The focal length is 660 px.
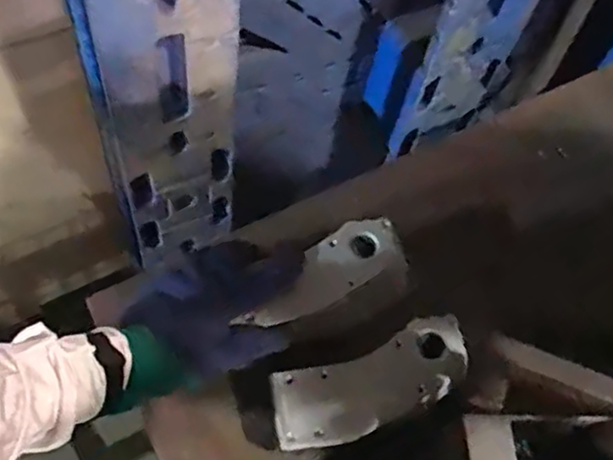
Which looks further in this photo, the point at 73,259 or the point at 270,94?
the point at 73,259

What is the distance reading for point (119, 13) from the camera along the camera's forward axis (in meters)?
0.575

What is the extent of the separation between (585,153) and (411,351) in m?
0.388

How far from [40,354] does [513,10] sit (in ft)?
2.303

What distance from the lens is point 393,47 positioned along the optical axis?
95.6cm

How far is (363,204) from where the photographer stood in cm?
70.6

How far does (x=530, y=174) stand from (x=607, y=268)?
0.134 m

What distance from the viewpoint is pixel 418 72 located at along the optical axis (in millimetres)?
903

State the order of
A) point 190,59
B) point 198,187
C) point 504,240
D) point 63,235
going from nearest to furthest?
point 190,59 < point 504,240 < point 198,187 < point 63,235

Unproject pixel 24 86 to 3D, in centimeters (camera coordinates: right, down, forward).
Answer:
(-35.5, -18.0, 81.0)

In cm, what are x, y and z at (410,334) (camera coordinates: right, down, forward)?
(8.8, 8.9, 57.2)

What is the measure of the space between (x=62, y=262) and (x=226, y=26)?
2.267 ft

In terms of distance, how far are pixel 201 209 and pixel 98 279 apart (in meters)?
0.399

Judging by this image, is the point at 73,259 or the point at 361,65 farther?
the point at 73,259

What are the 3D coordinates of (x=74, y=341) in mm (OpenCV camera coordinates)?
(-167, 80, 466)

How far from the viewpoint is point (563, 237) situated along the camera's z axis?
756 millimetres

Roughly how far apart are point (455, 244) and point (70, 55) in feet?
1.705

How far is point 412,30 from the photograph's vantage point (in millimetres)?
937

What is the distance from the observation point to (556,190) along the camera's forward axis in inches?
30.40

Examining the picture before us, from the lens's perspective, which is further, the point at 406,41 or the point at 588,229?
the point at 406,41

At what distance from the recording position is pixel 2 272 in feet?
3.722

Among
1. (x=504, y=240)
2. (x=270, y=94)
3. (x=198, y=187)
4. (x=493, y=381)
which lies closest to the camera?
(x=493, y=381)

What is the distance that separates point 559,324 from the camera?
2.344ft
